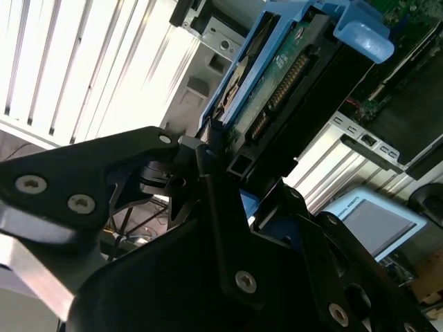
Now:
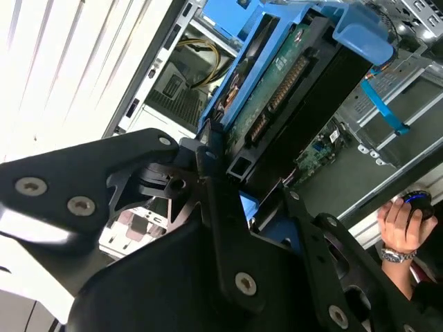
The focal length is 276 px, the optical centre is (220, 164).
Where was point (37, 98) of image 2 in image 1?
out of view
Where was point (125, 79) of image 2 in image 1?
out of view
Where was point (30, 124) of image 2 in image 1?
[75, 13]
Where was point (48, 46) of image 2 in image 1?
out of view
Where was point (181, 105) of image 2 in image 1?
out of view
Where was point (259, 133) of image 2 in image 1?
moved
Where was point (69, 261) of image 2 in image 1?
on the gripper
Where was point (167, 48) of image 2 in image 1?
out of view
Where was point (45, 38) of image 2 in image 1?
out of view
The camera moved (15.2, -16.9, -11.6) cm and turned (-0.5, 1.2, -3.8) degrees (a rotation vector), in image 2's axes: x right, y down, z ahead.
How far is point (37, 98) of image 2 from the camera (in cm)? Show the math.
Match in image 1: out of view, so can't triangulate
Estimated depth ≈ 48.9 cm
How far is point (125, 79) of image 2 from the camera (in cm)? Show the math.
Match in image 1: out of view, so can't triangulate
Estimated depth ≈ 29.5 cm
